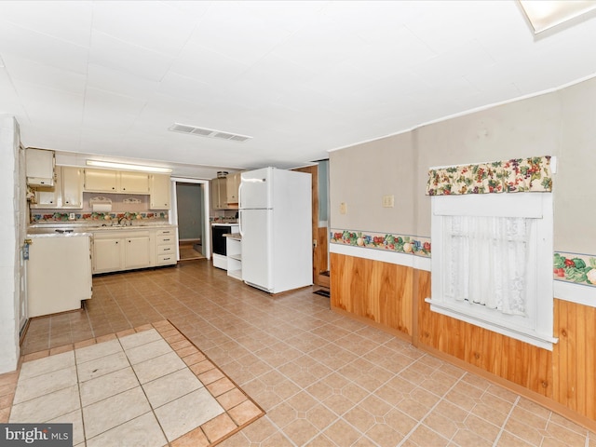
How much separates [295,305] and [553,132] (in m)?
3.17

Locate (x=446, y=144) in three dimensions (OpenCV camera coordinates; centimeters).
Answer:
(131, -70, 241)

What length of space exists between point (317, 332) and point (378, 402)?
114 centimetres

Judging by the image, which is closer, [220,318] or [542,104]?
[542,104]

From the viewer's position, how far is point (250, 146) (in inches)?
136

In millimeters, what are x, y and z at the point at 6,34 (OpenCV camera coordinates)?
(-1300, -842, 1219)

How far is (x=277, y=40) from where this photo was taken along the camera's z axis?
1.30m

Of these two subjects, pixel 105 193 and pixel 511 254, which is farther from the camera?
pixel 105 193

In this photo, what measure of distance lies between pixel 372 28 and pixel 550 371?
2.42m

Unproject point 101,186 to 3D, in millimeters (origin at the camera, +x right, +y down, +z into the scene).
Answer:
(-3984, -748, 5547)

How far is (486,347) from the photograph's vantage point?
217cm

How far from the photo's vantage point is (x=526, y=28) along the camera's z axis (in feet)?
4.00

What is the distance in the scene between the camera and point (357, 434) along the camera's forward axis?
163 centimetres

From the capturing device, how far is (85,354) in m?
2.53

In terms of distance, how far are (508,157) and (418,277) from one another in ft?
4.11

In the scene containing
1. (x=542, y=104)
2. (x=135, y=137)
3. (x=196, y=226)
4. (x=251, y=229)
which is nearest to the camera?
(x=542, y=104)

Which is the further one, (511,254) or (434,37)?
(511,254)

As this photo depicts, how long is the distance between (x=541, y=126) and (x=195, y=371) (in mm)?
3183

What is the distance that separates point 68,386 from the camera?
2.07 m

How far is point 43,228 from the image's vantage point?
16.6 feet

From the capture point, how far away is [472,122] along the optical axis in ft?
7.32

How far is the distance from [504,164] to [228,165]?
4.09 metres

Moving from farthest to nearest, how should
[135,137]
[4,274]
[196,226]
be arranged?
[196,226] > [135,137] > [4,274]
